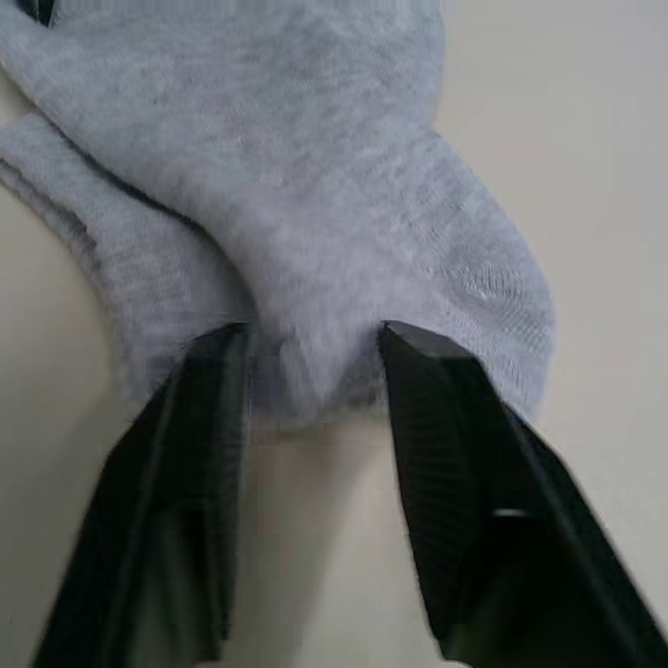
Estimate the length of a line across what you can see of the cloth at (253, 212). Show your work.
Physical span ≈ 10.9 cm
Edges: (39, 212), (503, 212)
Span in pixels = 503 - 39 = 464 px
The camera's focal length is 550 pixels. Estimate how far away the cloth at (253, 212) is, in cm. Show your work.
Distance from the camera = focal length · physical span / span in pixels = 550 · 10.9 / 464 = 12.9 cm
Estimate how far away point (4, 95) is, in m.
0.14
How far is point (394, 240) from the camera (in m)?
0.12
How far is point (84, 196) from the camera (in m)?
0.12
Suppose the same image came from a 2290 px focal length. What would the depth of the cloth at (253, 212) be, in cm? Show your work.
Distance from the camera = focal length · physical span / span in pixels = 2290 · 10.9 / 464 = 53.8 cm
